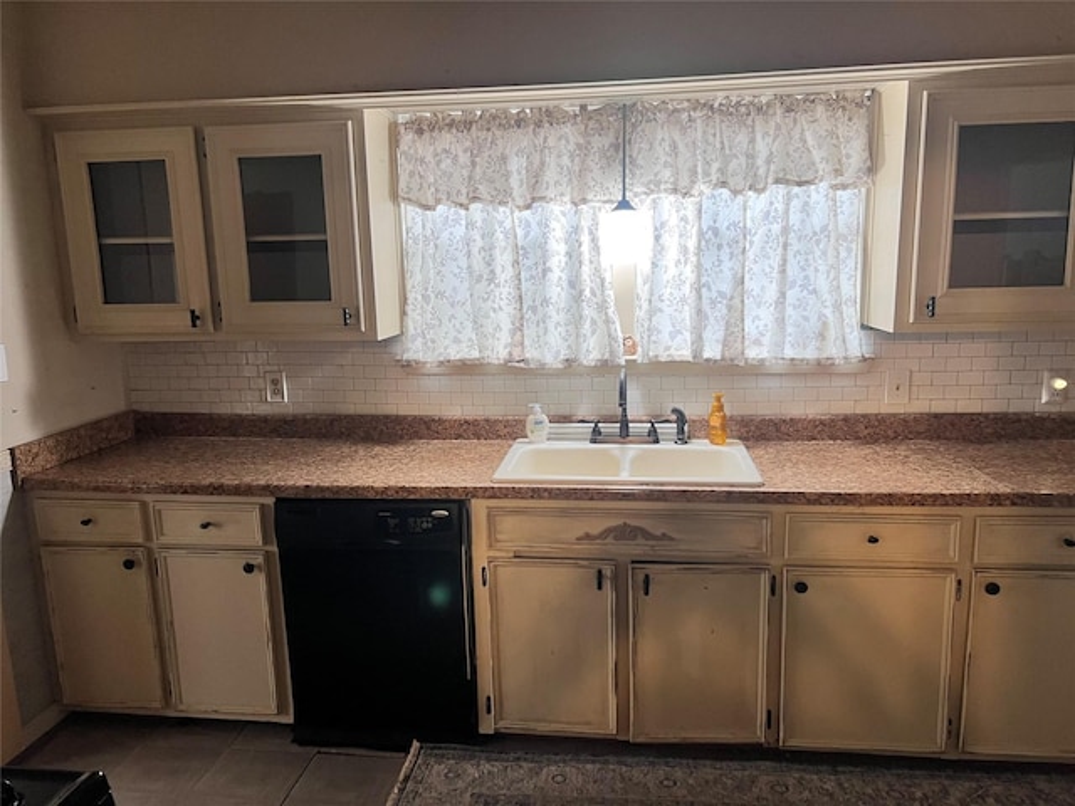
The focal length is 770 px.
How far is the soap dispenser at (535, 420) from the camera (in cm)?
264.1
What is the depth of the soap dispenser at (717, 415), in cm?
259.8
